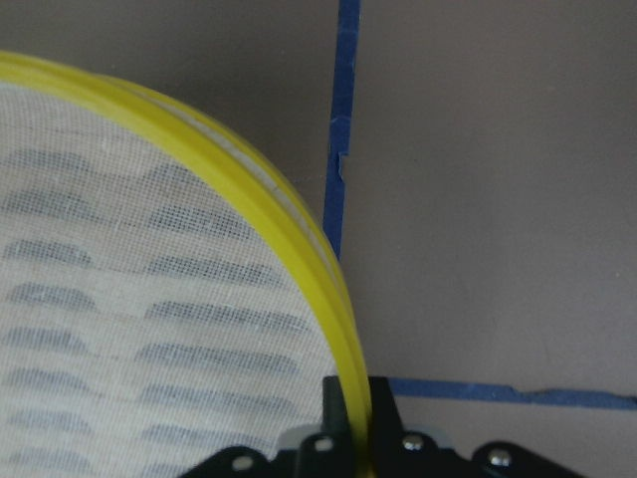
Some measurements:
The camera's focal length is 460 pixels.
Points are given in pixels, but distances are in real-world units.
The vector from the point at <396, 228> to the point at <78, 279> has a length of 144 millimeters.
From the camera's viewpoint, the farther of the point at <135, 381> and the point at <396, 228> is the point at <396, 228>.
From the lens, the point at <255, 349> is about 163 millimeters away.
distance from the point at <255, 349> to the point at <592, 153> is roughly 189 millimeters
